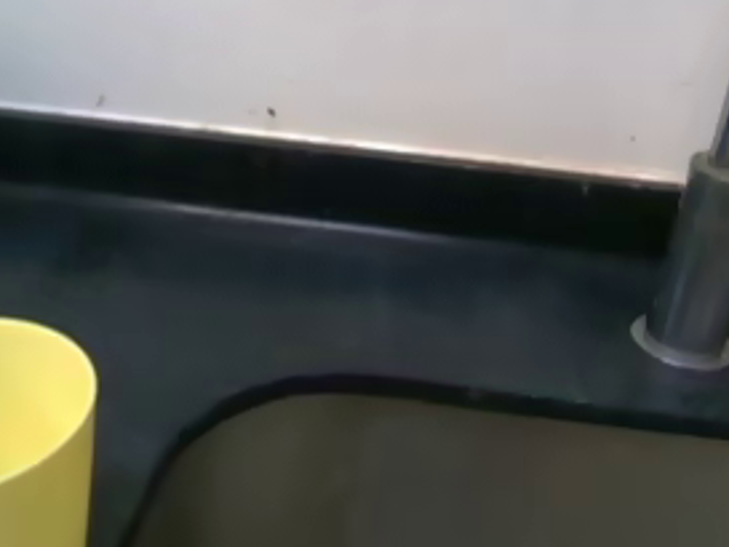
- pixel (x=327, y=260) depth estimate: 47.2 centimetres.
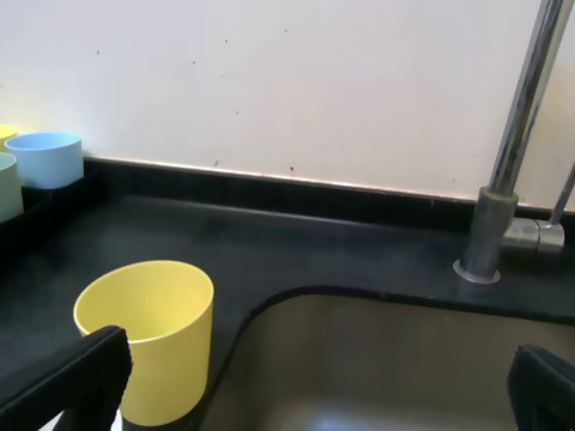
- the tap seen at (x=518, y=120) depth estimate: 33.0 centimetres.
